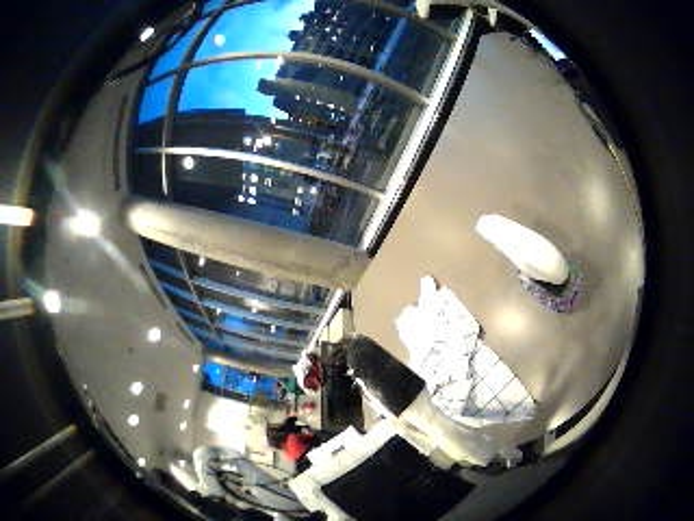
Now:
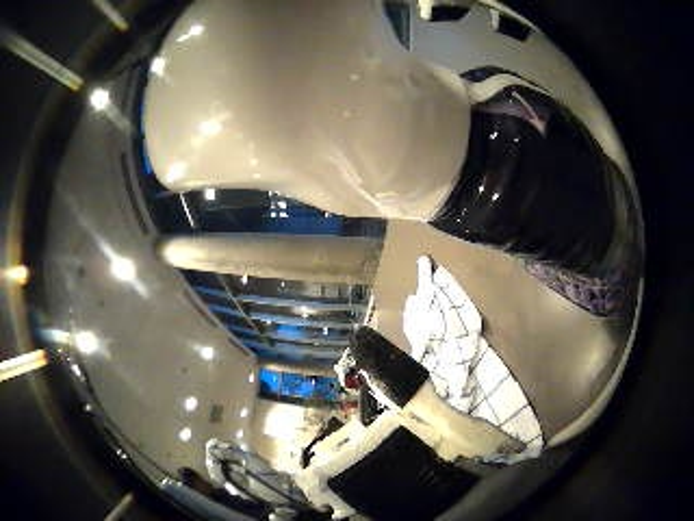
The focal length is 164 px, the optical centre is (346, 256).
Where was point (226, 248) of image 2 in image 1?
[195, 224]
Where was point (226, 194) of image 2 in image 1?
[206, 166]
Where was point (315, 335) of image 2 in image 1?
[262, 331]
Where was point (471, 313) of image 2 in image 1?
[470, 322]
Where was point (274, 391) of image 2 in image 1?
[217, 385]
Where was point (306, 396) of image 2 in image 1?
[249, 393]
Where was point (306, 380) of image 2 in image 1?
[248, 377]
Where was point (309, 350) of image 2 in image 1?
[254, 346]
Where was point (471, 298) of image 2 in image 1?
[473, 315]
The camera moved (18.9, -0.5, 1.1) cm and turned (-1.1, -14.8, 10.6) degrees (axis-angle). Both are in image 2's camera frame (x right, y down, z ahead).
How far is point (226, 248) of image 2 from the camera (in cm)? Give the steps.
Match in image 1: (195, 224)
Lens distortion: too large to triangulate
Depth ≈ 180.4 cm
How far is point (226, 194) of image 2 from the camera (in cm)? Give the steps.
Match in image 1: (206, 166)
Lens distortion: too large to triangulate
Depth ≈ 212.4 cm
